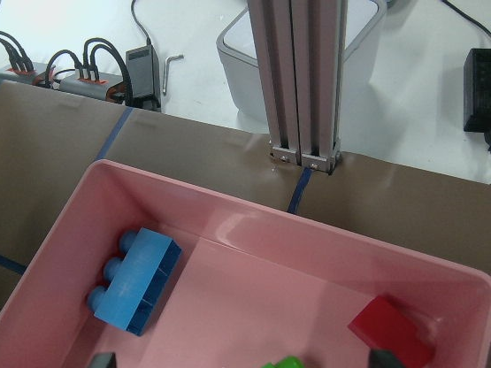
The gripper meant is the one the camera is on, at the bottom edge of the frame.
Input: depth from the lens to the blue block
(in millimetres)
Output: 384 mm
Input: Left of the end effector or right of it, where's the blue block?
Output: left
